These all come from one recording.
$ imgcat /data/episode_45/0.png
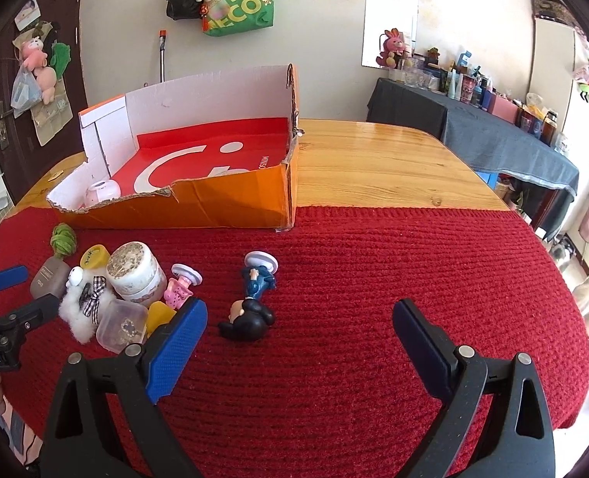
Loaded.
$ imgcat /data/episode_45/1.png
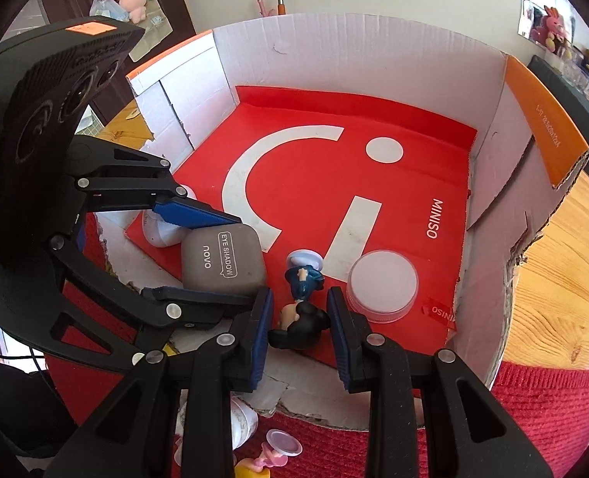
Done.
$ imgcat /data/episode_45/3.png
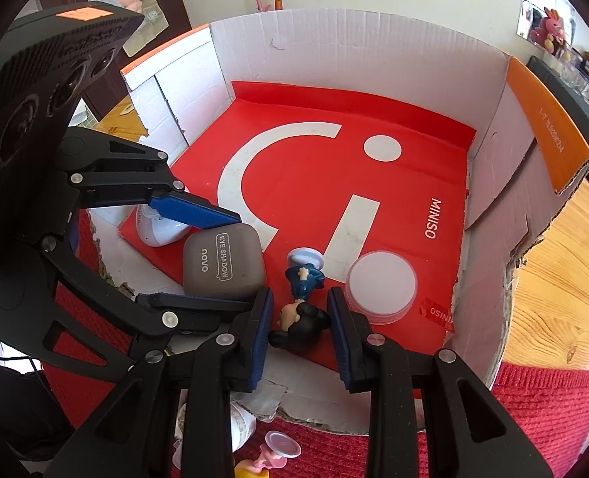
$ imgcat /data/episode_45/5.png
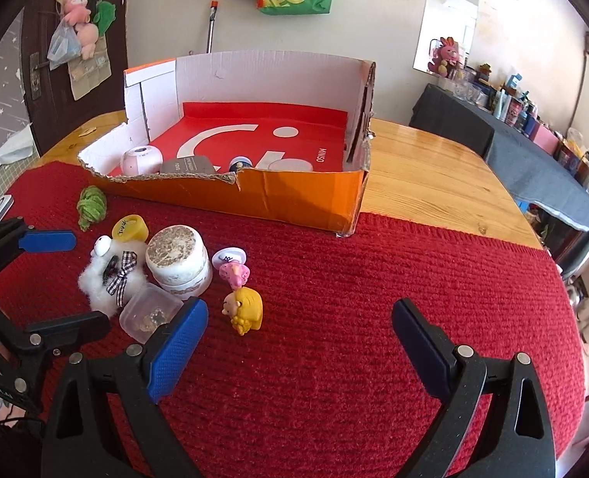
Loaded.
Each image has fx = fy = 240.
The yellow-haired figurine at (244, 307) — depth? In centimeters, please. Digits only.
11.0
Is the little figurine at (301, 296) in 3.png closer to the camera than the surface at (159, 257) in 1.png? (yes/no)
Yes
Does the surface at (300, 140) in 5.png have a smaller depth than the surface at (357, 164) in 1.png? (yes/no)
No
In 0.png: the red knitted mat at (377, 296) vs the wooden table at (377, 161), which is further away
wooden table
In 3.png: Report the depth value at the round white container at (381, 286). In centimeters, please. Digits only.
11.3
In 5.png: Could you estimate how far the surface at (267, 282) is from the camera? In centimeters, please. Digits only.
14.1
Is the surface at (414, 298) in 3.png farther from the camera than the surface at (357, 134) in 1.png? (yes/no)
No
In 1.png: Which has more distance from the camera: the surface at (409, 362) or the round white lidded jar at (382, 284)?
round white lidded jar at (382, 284)
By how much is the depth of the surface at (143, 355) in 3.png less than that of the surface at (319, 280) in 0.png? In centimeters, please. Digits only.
7.8
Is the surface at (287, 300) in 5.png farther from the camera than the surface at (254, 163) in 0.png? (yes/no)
No
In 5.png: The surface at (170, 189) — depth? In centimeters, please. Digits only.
14.9
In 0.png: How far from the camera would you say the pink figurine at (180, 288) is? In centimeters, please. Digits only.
12.6
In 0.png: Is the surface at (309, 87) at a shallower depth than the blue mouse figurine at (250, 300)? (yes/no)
No
